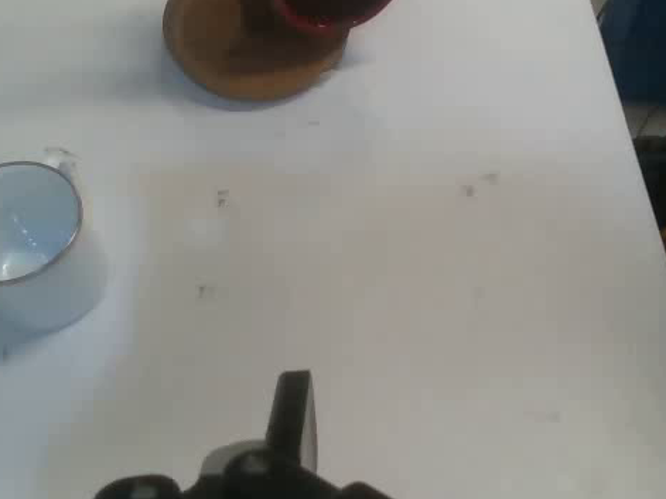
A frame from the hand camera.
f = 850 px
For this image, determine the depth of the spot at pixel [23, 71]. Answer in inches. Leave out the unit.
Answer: 27.0
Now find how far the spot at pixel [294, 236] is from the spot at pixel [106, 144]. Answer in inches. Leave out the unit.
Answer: 6.5
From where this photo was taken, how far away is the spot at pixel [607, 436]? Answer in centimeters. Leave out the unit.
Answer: 52.9
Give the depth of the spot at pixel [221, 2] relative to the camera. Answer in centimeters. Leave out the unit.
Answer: 68.7
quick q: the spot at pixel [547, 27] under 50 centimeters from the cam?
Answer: Nope
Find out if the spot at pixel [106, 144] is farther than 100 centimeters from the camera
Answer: Nope
